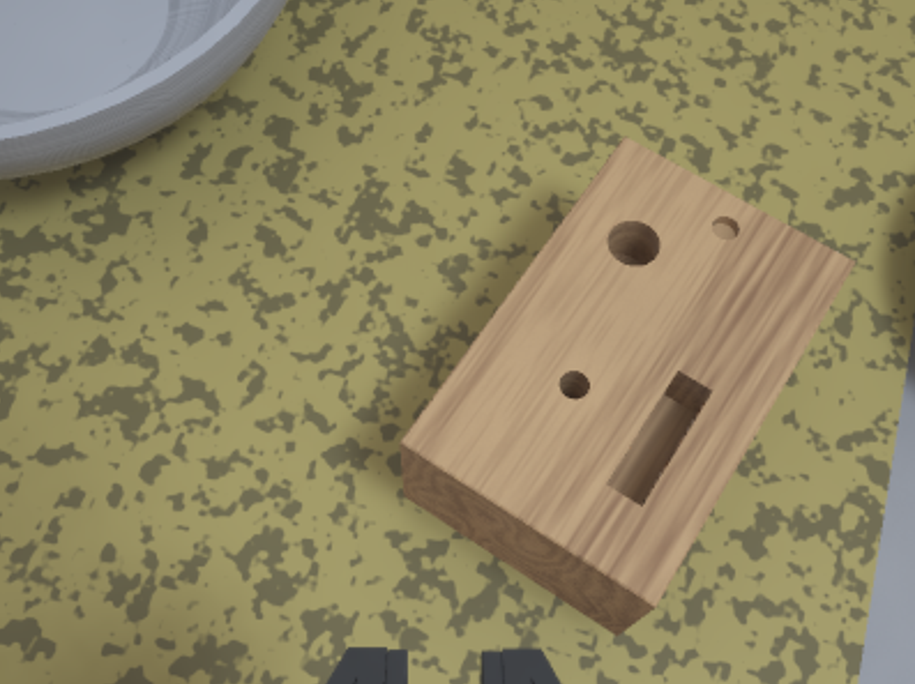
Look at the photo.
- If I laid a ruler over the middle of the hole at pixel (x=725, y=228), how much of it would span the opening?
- about 0.3 in
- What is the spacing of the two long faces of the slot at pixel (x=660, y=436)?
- about 0.4 in
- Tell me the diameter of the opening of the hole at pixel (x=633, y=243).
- about 0.5 in
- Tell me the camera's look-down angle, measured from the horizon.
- about 64°
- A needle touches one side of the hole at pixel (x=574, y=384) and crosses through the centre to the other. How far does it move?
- about 0.3 in
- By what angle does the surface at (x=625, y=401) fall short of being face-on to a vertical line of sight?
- about 0°
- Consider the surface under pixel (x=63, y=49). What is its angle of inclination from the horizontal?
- about 0°
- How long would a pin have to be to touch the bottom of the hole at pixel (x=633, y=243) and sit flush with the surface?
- about 0.7 in
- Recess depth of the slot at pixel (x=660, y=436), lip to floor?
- about 0.6 in
